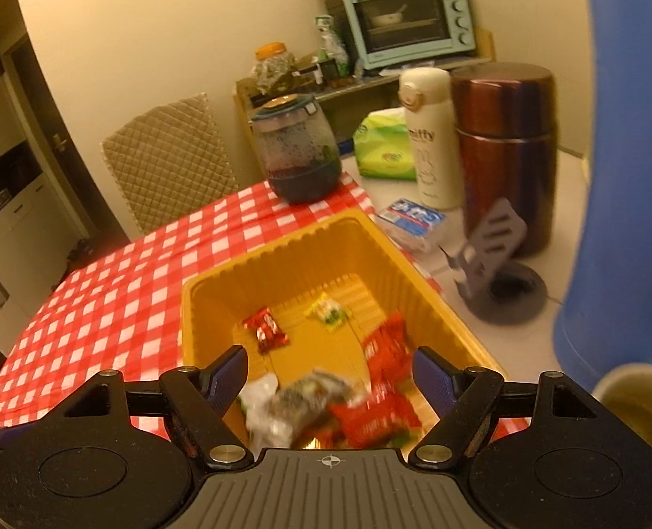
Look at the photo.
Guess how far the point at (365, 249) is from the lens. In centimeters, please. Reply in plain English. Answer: The point at (365, 249) appears at a camera distance of 36.3 cm.
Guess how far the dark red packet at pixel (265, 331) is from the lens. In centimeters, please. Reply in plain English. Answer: The dark red packet at pixel (265, 331) appears at a camera distance of 35.0 cm.
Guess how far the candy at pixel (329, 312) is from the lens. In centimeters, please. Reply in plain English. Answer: The candy at pixel (329, 312) appears at a camera distance of 35.5 cm.
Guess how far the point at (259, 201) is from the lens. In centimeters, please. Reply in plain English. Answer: The point at (259, 201) appears at a camera distance of 62.2 cm.
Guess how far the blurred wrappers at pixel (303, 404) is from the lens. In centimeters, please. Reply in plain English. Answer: The blurred wrappers at pixel (303, 404) appears at a camera distance of 25.2 cm.
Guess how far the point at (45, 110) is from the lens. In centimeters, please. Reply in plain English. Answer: The point at (45, 110) appears at a camera distance of 216.8 cm.
